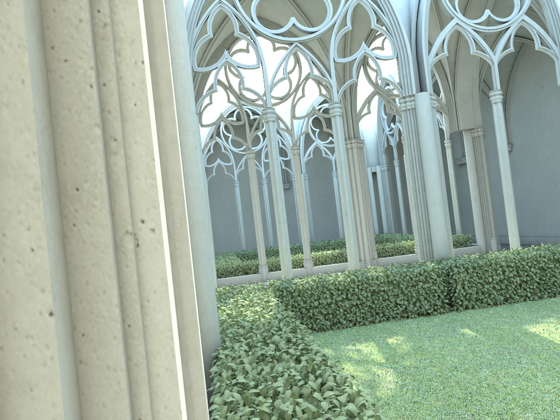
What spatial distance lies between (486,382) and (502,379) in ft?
0.62

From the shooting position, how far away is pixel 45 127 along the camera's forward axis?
378mm

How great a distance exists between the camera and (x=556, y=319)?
7.03 metres

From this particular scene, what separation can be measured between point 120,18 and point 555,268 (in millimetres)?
9609

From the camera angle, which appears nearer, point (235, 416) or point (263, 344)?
point (235, 416)

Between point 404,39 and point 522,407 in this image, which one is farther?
point 404,39

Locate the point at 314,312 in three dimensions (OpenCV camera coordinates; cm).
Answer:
(56, 167, 788)

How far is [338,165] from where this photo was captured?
919cm

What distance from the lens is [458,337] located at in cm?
665

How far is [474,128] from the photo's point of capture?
14326 mm

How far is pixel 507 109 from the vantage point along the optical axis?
63.9 ft

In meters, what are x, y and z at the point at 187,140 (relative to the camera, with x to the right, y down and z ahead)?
(-0.79, -0.59, 4.15)

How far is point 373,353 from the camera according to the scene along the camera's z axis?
6.33m

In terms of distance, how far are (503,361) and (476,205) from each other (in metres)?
9.71

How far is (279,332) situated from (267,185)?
22.2m

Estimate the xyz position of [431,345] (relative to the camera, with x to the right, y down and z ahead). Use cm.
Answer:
(199, 178, 637)

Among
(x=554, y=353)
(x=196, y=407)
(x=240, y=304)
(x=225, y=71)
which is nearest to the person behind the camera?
(x=196, y=407)

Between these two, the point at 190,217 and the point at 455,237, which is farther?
the point at 455,237

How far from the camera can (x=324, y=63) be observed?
13904 mm

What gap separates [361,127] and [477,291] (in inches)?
626

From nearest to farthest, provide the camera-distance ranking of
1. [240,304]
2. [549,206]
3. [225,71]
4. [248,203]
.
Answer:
[240,304]
[225,71]
[549,206]
[248,203]

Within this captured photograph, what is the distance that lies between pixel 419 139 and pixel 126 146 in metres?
9.34

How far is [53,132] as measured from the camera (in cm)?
40
